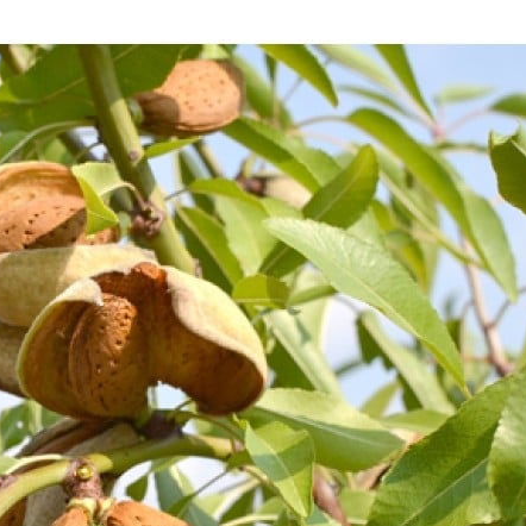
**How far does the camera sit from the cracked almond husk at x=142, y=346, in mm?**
~359 millimeters

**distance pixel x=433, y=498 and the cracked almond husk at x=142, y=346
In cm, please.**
~5.8 centimeters

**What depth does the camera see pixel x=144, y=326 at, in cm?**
~35.7 centimeters

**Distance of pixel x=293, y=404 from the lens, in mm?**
~397 millimeters

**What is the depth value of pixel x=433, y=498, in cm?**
~35.0 centimeters

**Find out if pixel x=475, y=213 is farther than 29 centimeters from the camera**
yes

